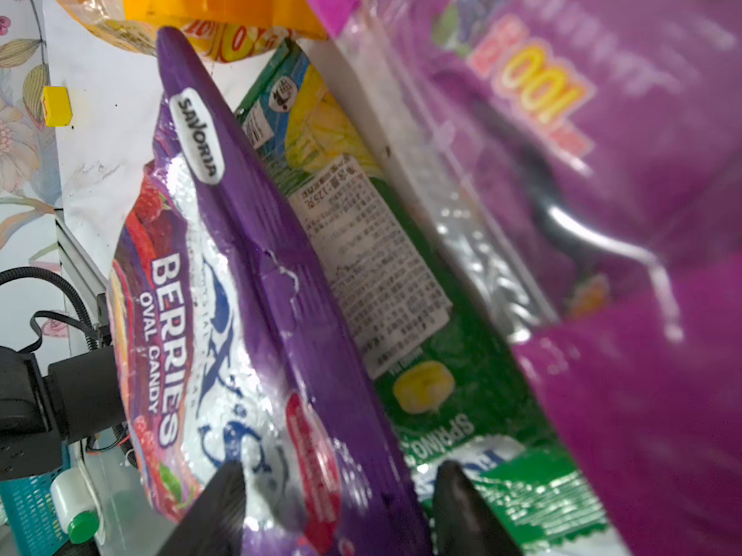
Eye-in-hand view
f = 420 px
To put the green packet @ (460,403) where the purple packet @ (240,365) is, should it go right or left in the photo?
left
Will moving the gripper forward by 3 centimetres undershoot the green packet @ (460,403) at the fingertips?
no
